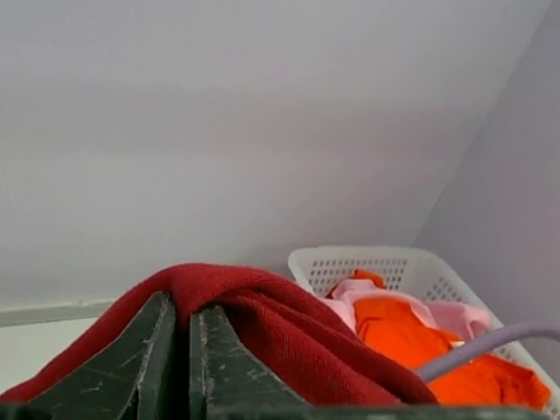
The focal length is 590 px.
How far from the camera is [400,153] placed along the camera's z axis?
2.867ft

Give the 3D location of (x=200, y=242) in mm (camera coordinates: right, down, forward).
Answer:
(-109, 44, 789)

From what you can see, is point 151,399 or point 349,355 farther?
point 349,355

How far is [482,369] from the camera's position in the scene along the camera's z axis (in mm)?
751

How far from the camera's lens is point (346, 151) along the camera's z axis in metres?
0.82

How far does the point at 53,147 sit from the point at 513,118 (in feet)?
2.04

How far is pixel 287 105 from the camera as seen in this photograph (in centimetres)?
72.0

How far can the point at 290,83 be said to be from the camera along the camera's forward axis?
703 mm

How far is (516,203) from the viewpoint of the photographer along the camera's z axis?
0.87 meters

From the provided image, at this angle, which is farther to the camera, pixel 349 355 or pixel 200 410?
pixel 349 355

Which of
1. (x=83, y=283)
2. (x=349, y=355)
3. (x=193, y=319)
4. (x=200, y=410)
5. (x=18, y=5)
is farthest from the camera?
(x=83, y=283)

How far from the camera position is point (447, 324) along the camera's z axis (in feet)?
2.64

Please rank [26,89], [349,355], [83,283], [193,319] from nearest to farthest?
[193,319] < [349,355] < [26,89] < [83,283]

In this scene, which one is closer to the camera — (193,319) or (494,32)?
(193,319)

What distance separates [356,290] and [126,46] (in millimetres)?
428

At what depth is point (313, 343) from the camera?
0.445 feet

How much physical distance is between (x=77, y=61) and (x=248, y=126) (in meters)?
0.22

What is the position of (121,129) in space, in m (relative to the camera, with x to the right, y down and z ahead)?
(-0.172, -0.087, 0.628)

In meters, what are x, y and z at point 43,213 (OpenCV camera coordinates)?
(-0.268, 0.004, 0.642)

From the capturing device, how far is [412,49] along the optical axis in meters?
0.76

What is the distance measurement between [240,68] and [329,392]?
566 millimetres

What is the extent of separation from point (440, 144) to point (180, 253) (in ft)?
1.35

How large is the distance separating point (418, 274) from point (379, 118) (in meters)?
0.24
